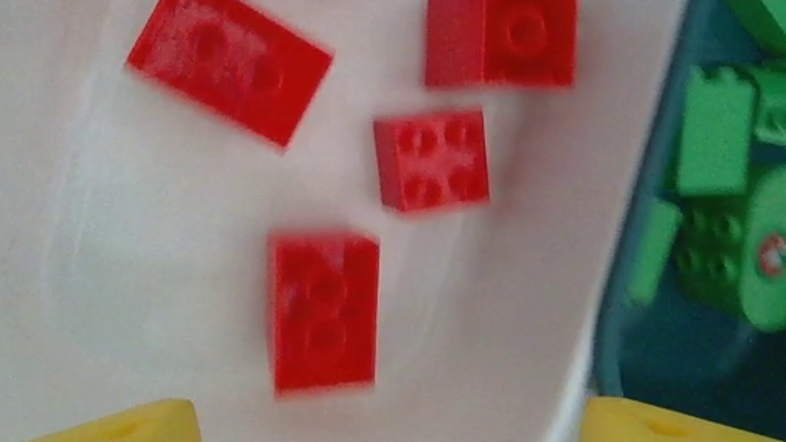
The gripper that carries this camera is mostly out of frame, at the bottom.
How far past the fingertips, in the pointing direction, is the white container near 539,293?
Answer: Around 87 mm forward.
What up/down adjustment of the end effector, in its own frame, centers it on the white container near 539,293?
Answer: Move the gripper 34 mm down.
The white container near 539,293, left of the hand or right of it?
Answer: Right, no doubt.
